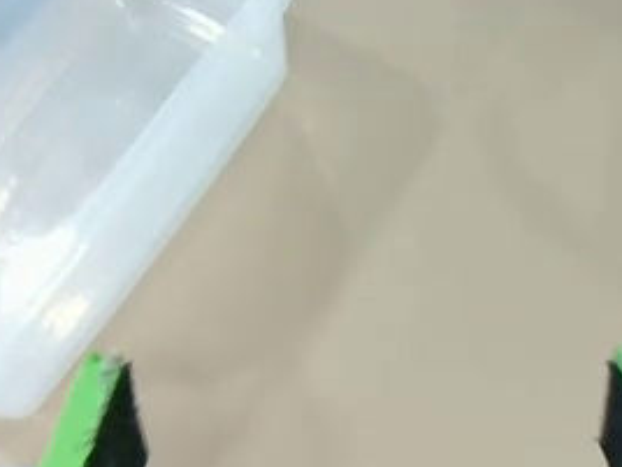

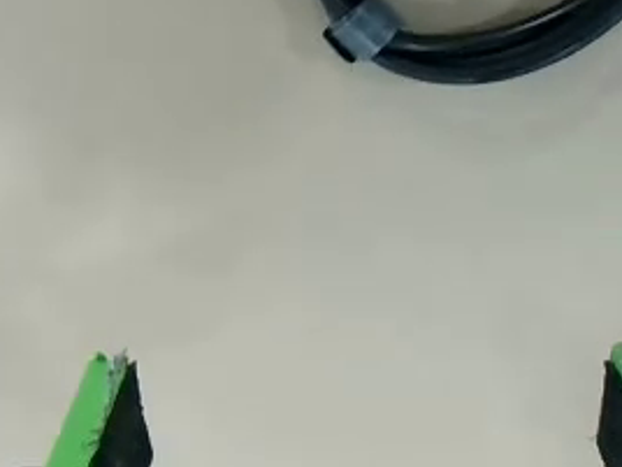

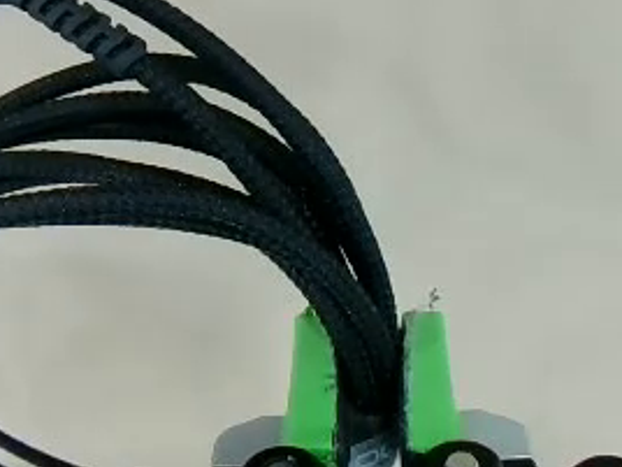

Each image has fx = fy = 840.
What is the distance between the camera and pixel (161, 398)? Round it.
~15 in
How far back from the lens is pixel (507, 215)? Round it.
~13 in
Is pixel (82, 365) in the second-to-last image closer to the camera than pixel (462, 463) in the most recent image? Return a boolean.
False
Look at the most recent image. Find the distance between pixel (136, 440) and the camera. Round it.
~16 in
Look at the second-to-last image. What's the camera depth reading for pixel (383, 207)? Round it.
~10 in
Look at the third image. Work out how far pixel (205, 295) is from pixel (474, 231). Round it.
~5 in
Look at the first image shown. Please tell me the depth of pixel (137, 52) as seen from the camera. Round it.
~22 in
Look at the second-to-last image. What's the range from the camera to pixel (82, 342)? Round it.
~12 in
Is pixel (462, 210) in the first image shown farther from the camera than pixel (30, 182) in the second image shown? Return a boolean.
True
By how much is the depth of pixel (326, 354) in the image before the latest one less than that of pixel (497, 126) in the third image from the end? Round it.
9 in
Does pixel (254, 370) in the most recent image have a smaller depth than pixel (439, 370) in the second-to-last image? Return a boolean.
False
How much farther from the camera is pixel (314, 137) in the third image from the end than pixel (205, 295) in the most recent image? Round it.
7 in
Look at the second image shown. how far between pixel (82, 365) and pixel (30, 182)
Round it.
~3 in
